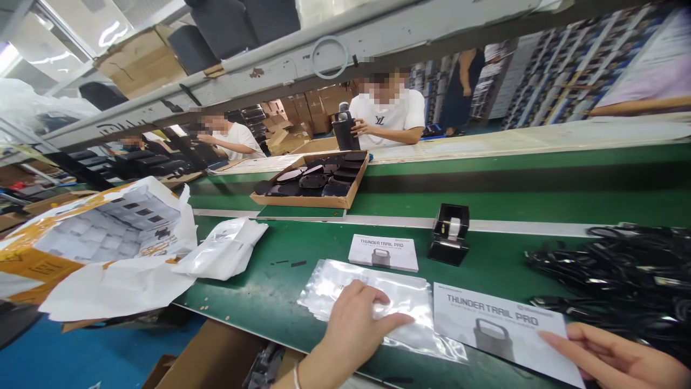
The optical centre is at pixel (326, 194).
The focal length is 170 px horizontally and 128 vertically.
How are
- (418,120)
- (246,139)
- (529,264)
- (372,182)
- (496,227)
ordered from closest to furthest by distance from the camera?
(529,264) < (496,227) < (372,182) < (418,120) < (246,139)

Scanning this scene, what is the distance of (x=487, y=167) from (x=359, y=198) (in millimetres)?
482

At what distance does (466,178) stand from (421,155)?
22.3 centimetres

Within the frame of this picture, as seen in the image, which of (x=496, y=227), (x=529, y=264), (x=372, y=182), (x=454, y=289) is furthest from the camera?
(x=372, y=182)

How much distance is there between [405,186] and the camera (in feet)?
2.225

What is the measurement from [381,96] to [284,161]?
715 millimetres

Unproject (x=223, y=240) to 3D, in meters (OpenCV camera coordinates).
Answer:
(-0.254, 0.152, 0.417)

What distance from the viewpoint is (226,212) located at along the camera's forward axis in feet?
2.260

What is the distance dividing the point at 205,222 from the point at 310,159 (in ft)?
1.885

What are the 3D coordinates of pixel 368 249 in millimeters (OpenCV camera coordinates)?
(88, 150, 350)

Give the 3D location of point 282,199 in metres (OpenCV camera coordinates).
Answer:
(-0.134, 0.019, 0.517)

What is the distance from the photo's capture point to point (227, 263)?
0.378 meters

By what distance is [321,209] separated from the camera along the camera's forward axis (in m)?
0.512

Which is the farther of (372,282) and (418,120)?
(418,120)

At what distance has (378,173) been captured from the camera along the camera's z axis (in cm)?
73.6

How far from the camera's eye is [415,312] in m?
0.259

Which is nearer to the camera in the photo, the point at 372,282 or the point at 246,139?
the point at 372,282

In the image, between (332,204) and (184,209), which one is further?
(184,209)

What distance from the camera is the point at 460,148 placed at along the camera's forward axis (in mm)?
715

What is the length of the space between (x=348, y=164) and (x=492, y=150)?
562 mm

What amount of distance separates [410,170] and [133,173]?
2.359m

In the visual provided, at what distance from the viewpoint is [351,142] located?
0.846m

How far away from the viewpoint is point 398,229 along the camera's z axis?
405 millimetres
